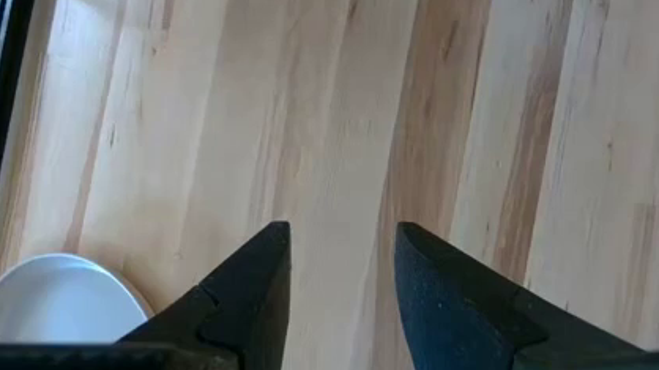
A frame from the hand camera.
Along the direction of approach, how far does the white plate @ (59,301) lie ahead of the tips, in mm? Answer in JSON. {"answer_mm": 232}
How far do you have to raise or lower the gripper, in its own frame, to point straight at the white plate, in mm? Answer in JSON. Count up as positive. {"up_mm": -182}
Looking at this frame, should the TCP go left to align with the white plate? Answer in JSON. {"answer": true}
